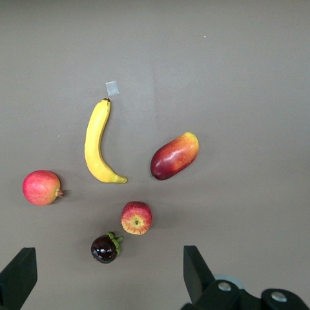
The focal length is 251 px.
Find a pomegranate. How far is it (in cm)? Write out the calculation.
Position in the image: (42, 187)
Edges: (23, 193), (60, 182)
Apparent span = sqrt((60 - 23)^2 + (193 - 182)^2) = 39 px
Real span ≈ 7.9 cm
Distance = focal length * real span / apparent span = 251 * 7.9 / 39 = 50.8 cm
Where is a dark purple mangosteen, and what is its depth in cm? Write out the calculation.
Position in the image: (106, 248)
Edges: (93, 241), (119, 253)
Apparent span = sqrt((119 - 93)^2 + (253 - 241)^2) = 29 px
Real span ≈ 6.3 cm
Distance = focal length * real span / apparent span = 251 * 6.3 / 29 = 54.5 cm
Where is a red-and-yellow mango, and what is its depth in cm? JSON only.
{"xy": [175, 156], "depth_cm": 50.8}
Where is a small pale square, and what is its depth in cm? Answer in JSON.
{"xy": [111, 88], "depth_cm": 55.4}
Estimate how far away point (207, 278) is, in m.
0.115
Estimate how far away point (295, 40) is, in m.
0.526
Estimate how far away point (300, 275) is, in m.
0.581
